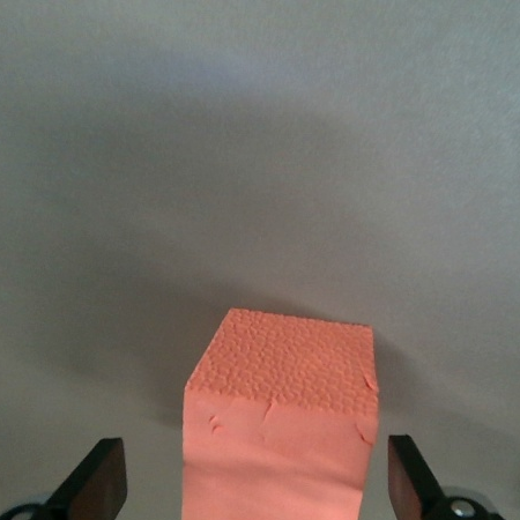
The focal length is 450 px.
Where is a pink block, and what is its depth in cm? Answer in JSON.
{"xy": [282, 407], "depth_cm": 12.6}
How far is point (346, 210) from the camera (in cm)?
16.6
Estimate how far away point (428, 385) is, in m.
0.19
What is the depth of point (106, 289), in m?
0.19
